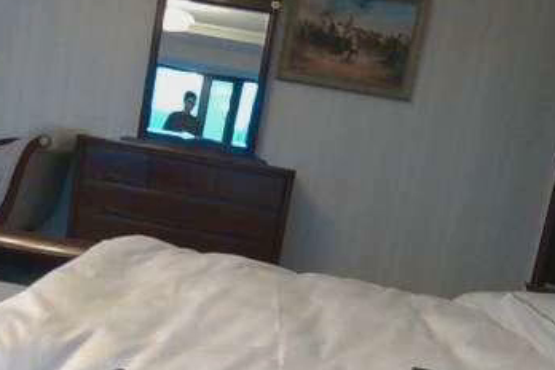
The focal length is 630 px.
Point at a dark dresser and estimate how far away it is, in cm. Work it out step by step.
Location: (195, 198)
Endpoints: (74, 186), (288, 211)
Span in the image = √((288 − 74)² + (211 − 186)²) = 215 px
True span ≈ 114.2 cm
Distance from the camera = focal length × true span / span in the image = 630 × 114.2 / 215 = 334.6 cm
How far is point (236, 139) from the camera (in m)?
3.74
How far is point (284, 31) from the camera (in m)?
3.67
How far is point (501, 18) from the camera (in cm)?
362.5
